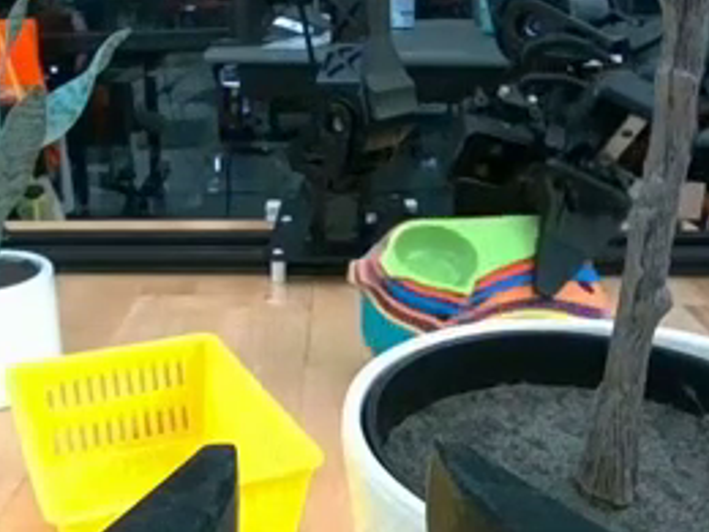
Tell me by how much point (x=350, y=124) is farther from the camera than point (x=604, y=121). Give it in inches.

approximately 7 inches

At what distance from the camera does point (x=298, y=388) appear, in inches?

approximately 22 inches

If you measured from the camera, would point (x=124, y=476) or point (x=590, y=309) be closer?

point (x=124, y=476)

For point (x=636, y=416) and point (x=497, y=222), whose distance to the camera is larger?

point (x=497, y=222)

